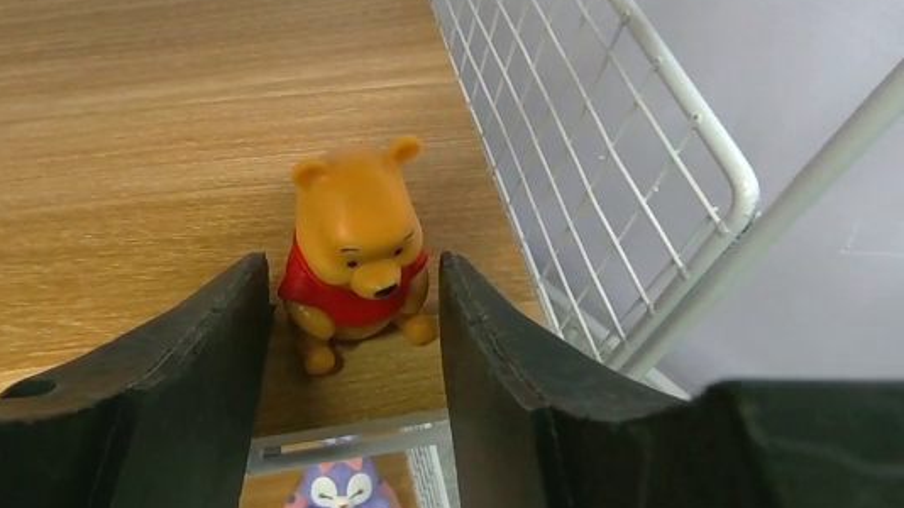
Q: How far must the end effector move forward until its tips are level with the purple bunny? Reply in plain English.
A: Estimated 7 mm.
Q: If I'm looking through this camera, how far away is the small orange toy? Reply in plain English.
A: Close to 121 mm.
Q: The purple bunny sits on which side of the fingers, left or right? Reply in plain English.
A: Left, judging by the image.
